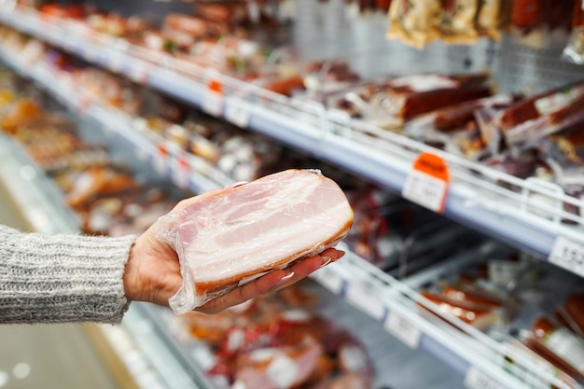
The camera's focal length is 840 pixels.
the price tag @ <427, 182> z distance from camera ... 4.1 feet.
d_depth(the point at <462, 1>, the point at <156, 254>) ... 0.7 feet.
the point at <475, 131> observed depth ... 4.5 feet.
the point at <377, 149> depth ... 4.5 feet.
distance from the price tag @ <427, 182> to the point at <377, 149> ... 0.5 feet.
the point at <462, 1> ↔ the point at <156, 254> distance ... 2.1 feet.
